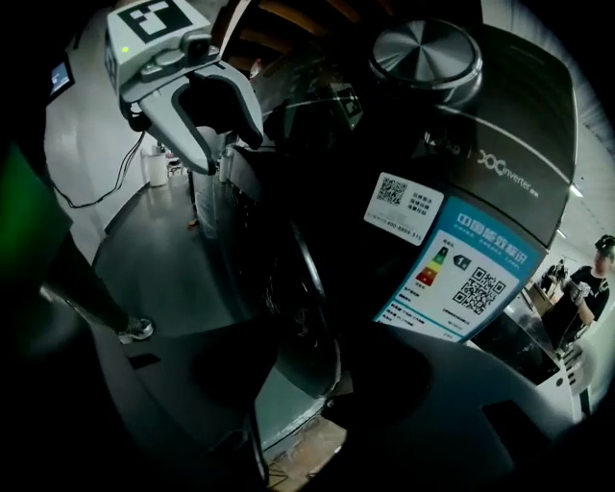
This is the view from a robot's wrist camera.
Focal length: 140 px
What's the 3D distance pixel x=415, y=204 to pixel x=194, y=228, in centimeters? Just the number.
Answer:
152.9
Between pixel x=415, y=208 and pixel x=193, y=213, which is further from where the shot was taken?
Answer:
pixel x=193, y=213
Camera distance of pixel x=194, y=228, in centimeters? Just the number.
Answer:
111.2
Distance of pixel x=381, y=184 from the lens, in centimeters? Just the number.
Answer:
8.4
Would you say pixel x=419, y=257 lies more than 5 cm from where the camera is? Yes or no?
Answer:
yes
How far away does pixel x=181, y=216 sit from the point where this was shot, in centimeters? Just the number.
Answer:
123.3
